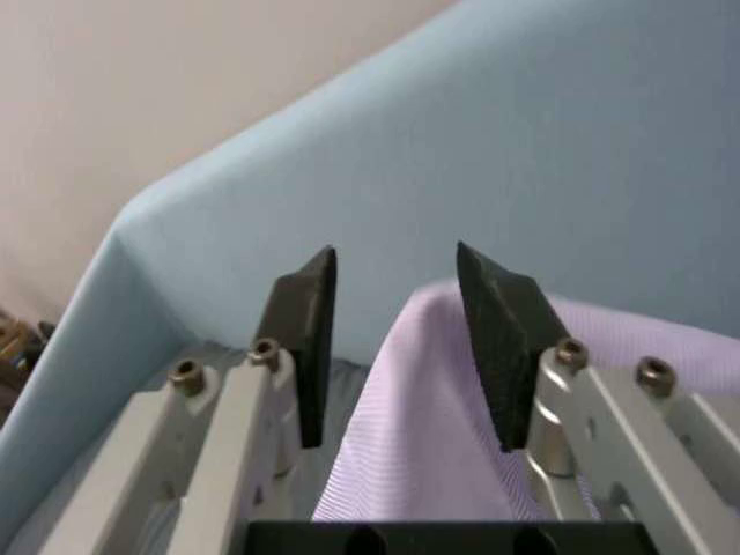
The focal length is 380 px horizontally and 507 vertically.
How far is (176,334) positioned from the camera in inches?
48.32

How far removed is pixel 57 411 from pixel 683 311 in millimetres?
1382

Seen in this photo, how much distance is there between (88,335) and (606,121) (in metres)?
1.282

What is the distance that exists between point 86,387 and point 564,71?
129.2 centimetres

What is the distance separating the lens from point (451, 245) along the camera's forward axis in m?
0.501

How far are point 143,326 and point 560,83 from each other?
48.21 inches

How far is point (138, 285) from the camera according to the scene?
1.157 m

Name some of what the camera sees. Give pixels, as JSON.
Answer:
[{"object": "lilac cloth", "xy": [463, 429]}]

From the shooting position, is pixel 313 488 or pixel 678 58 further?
pixel 313 488

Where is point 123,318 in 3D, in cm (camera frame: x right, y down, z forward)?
(-73.7, 9.1, 113.5)

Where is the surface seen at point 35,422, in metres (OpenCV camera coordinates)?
(-0.896, 0.293, 1.011)

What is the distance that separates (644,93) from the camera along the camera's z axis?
0.320 meters

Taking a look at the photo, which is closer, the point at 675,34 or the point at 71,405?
the point at 675,34

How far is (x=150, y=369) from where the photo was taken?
118.6 cm

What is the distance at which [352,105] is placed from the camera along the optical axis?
0.508m

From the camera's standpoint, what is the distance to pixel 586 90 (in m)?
0.342

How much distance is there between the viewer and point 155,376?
3.802 feet
